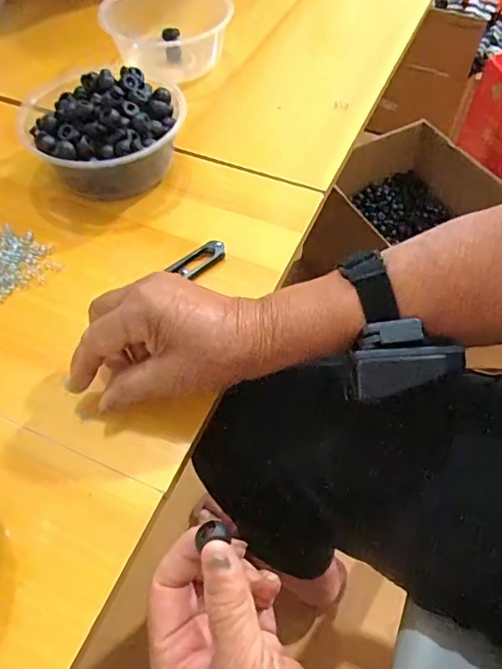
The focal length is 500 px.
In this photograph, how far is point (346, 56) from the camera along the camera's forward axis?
35.06 inches

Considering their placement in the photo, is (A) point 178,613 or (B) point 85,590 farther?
(B) point 85,590

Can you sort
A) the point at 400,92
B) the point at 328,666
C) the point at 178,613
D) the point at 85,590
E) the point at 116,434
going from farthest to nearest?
the point at 400,92 → the point at 328,666 → the point at 116,434 → the point at 85,590 → the point at 178,613

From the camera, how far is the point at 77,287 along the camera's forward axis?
0.400 meters

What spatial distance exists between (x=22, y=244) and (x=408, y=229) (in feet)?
2.417

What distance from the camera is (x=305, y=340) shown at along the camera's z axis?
303mm

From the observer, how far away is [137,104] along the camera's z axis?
43.2 centimetres

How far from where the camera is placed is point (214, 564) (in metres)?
0.241

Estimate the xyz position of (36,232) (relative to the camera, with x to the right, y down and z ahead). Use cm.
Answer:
(-18.2, -8.7, 42.9)

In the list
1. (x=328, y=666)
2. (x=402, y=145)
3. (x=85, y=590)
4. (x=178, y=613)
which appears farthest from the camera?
(x=402, y=145)

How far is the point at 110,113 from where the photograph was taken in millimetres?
411

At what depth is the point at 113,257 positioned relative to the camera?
420 millimetres

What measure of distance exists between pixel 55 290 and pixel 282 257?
18.3cm

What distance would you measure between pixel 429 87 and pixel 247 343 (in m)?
1.108

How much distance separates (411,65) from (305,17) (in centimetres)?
38.2

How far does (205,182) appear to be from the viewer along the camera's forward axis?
46.3 centimetres

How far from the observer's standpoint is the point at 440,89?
1.154m

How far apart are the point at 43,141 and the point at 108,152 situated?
0.059 meters

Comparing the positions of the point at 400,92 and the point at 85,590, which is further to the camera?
the point at 400,92

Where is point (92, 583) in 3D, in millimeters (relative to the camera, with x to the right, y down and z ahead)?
(-89, 140, 284)

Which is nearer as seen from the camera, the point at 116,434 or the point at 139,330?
the point at 139,330

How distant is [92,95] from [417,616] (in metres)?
0.494

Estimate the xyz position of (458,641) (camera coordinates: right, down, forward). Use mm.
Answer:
(148, 219, 361)
